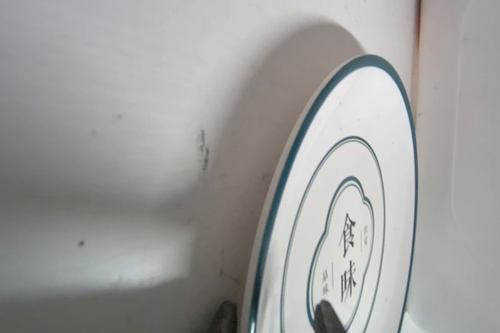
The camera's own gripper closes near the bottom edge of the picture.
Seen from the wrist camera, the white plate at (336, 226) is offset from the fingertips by 3.2 cm to the right.
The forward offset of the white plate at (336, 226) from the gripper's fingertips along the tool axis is 5.3 cm.
